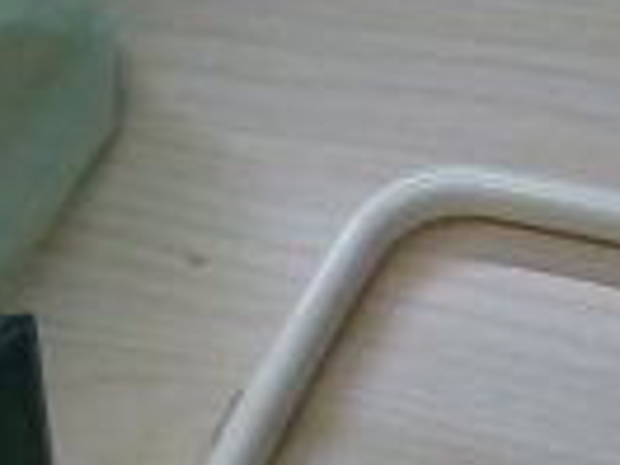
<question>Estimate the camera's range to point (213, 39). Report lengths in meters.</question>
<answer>About 0.294 m.</answer>
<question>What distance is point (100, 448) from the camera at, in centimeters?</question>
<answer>Somewhere near 23.0 cm.</answer>
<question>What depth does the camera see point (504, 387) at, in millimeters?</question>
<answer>Looks like 209 mm.</answer>
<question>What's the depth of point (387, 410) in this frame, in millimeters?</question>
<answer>I'd say 215 mm.</answer>
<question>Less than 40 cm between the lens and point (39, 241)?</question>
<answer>Yes</answer>
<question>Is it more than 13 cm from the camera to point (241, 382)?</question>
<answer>Yes</answer>
